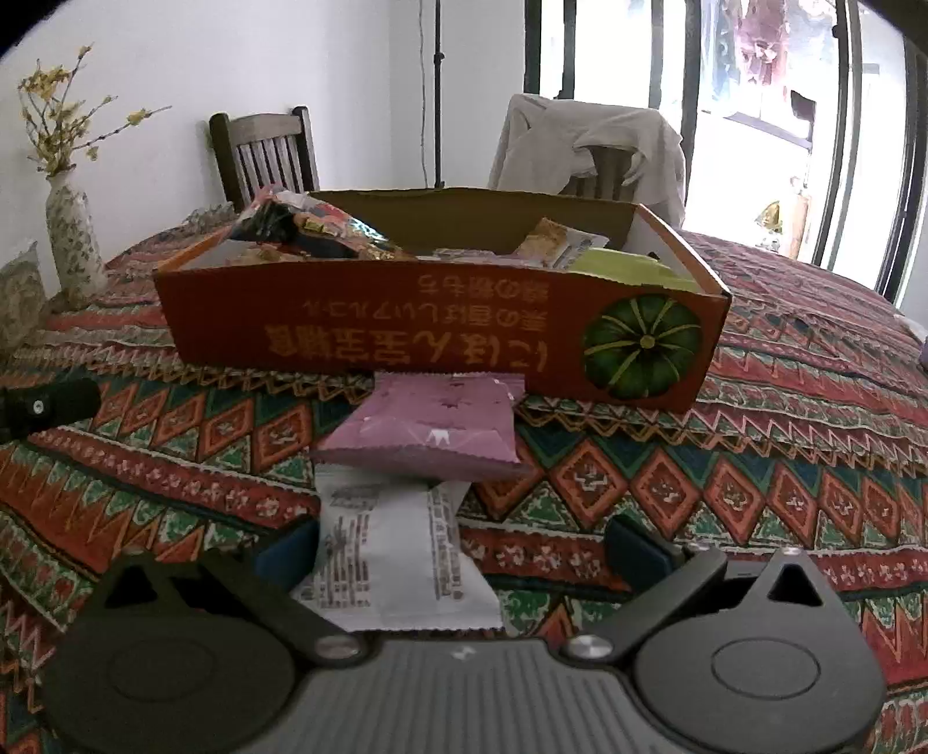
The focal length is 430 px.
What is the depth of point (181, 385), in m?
0.233
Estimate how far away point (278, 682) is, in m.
0.045
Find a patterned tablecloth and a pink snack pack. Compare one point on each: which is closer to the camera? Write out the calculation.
Patterned tablecloth: pixel (783, 464), depth ≈ 18.3 cm
Pink snack pack: pixel (429, 429), depth ≈ 14.3 cm
Depths: 14.3 < 18.3
Closer to the camera: pink snack pack
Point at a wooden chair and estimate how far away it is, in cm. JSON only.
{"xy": [264, 151], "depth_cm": 83.1}
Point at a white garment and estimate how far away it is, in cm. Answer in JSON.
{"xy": [586, 145], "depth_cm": 95.2}
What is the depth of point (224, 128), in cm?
65.9
